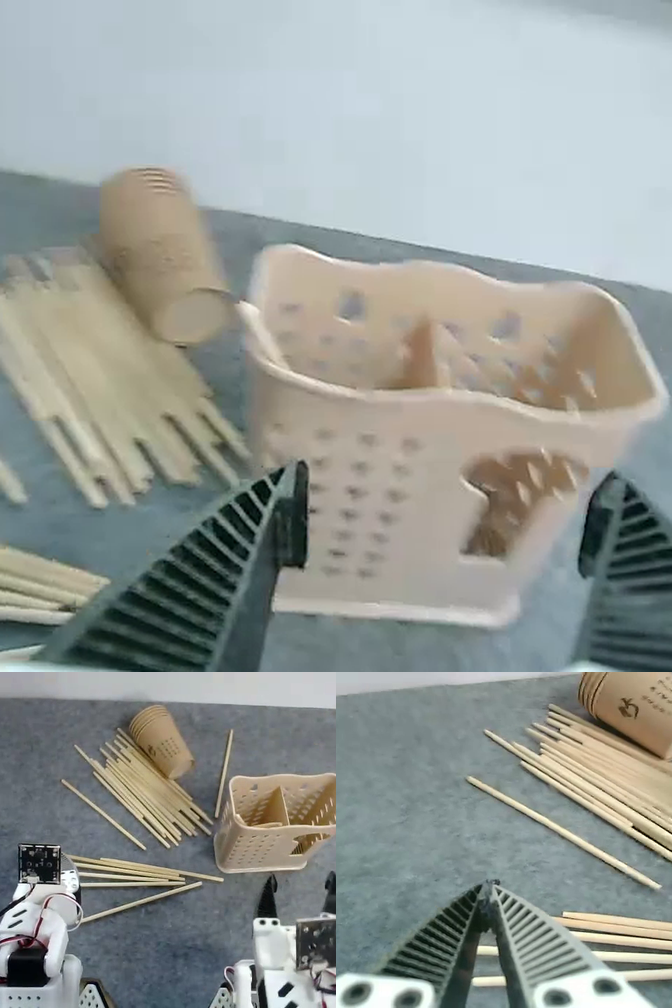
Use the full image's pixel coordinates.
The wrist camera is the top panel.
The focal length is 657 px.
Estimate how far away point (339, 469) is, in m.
0.24
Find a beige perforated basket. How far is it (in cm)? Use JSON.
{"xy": [450, 424], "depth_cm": 22.9}
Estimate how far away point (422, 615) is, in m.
0.32
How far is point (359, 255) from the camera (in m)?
0.55
